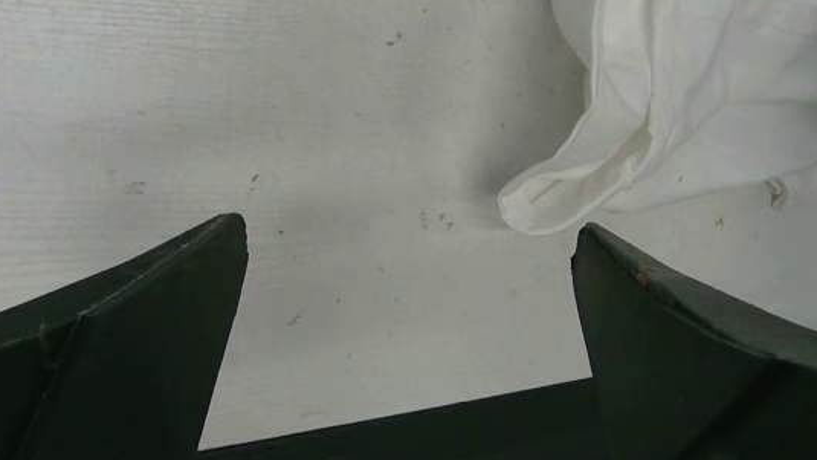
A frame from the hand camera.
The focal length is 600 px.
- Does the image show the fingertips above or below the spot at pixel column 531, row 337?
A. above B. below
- A
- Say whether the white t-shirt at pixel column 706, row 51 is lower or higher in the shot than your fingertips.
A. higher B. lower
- A
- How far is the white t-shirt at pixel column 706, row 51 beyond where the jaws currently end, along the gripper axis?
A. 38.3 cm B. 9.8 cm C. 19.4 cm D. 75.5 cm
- C
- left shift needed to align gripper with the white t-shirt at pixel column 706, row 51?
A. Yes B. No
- B
